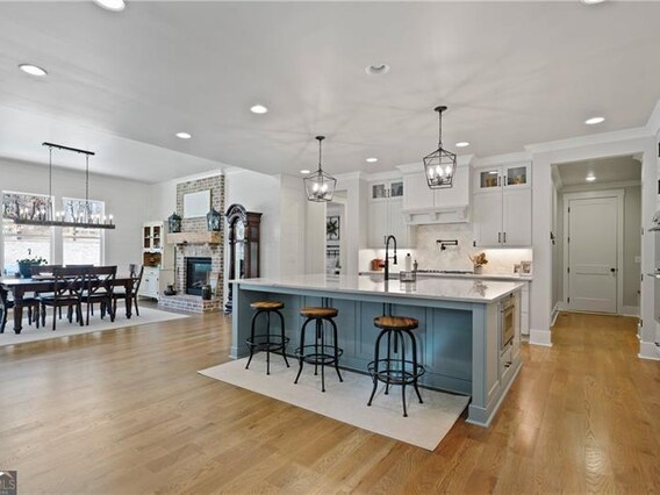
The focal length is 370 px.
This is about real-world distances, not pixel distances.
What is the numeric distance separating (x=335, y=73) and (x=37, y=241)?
7958 millimetres

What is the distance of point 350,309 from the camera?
3.90m

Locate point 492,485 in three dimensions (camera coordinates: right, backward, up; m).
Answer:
(0.88, -2.04, -1.29)

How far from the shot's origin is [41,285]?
5502mm

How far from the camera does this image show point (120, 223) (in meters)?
9.15

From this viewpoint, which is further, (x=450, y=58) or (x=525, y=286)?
(x=525, y=286)

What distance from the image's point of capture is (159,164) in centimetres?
741

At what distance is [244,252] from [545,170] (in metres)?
5.30

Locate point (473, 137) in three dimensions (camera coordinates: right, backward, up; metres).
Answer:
(1.86, -4.89, 1.43)

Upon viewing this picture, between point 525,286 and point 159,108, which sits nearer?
point 159,108

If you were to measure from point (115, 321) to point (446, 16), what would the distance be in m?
6.56

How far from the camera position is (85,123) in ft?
13.8

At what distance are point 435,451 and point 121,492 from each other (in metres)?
1.81

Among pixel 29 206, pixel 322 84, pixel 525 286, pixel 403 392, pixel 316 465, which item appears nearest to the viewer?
pixel 316 465

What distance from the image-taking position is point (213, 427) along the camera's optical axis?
8.57 ft

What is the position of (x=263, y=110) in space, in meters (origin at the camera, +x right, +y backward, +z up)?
(-0.72, -3.94, 1.46)

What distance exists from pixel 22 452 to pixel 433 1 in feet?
12.1

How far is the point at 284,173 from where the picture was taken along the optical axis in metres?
7.10

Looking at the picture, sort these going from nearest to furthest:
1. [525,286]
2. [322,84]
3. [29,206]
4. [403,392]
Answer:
[403,392] < [322,84] < [525,286] < [29,206]

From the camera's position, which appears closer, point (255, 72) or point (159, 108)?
point (255, 72)

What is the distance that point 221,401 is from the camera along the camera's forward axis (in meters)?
3.06

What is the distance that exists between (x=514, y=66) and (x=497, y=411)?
276cm

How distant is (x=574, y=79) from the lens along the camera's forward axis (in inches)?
128
